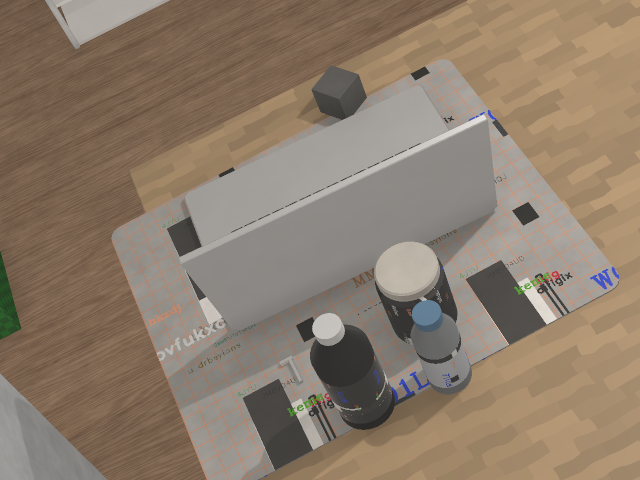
How far does the laptop at (339, 213) extend at its longest, in cm?
I'd say 34 centimetres.

need width of the block at (339, 93)
[cm]
I'd put it at 6 centimetres.

What is the depth value of the bottle at (351, 373), in cm?
Somewhere near 115 centimetres.

